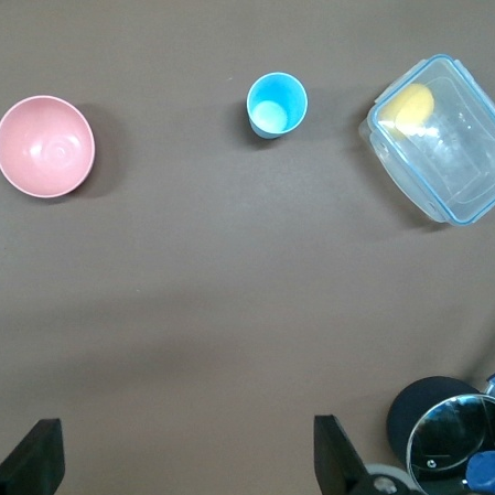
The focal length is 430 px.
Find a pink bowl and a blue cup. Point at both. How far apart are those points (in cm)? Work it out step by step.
Pink bowl: pixel (45, 149), depth: about 60.5 cm
Blue cup: pixel (276, 101), depth: about 60.1 cm
Offset across the image: about 33.4 cm
Depth offset = 60.5 - 60.1 = 0.4 cm
Straight-line distance = sqrt(offset across the image^2 + depth offset^2) = sqrt(33.4^2 + 0.4^2) = 33.4 cm
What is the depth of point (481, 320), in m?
0.642
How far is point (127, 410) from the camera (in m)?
0.656
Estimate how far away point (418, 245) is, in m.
0.632
